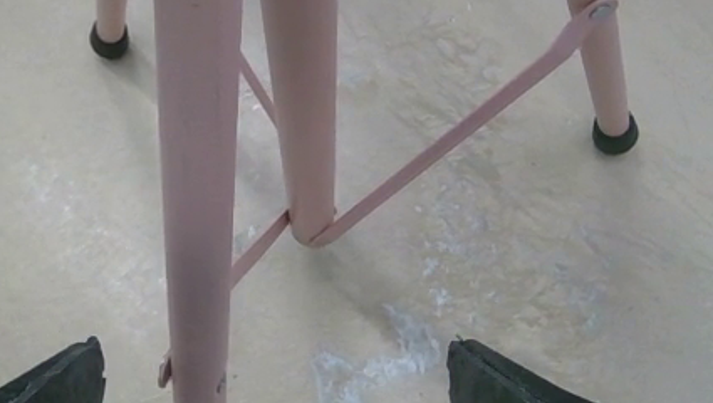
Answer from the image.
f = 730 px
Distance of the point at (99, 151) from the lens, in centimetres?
35.1 cm
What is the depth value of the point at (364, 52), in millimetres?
379 mm
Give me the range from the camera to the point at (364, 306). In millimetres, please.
327 mm
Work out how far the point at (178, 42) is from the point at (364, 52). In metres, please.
0.278 m
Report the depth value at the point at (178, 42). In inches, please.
4.2 in
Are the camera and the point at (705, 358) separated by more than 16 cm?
Yes
